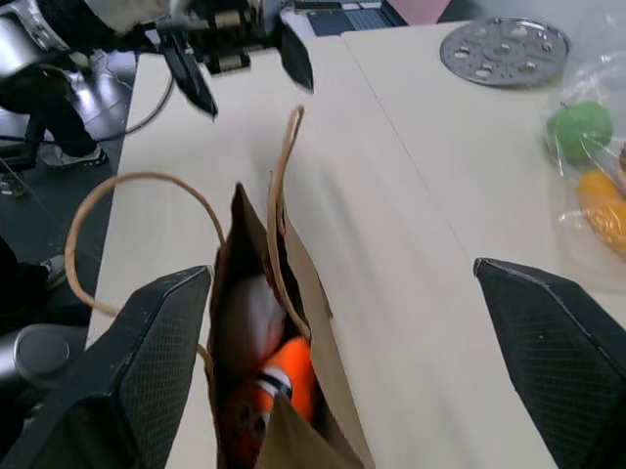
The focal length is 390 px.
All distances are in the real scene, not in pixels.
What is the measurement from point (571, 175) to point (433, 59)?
317mm

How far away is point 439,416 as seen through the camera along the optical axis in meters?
0.31

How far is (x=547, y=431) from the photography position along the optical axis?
74 millimetres

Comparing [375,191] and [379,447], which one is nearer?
[379,447]

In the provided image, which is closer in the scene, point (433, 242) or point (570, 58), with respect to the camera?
point (433, 242)

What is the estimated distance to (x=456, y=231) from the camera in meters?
0.43

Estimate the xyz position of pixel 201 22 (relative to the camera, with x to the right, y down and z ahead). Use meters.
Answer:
(-0.079, -0.159, 0.285)

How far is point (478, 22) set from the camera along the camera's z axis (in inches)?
28.07

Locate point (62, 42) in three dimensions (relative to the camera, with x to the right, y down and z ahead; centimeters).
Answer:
(-21.1, -16.5, 32.5)

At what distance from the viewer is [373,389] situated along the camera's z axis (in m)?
0.33

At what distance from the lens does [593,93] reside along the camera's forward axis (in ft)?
1.61

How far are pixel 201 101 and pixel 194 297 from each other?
0.833ft

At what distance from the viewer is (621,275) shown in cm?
39.8

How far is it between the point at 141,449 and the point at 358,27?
1176 millimetres

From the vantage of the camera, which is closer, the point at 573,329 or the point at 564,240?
the point at 573,329

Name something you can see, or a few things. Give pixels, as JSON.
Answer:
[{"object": "white egg", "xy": [248, 312]}, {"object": "orange carrot", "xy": [279, 386]}]

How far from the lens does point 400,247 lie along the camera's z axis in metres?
0.42

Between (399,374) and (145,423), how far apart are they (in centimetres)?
30.4
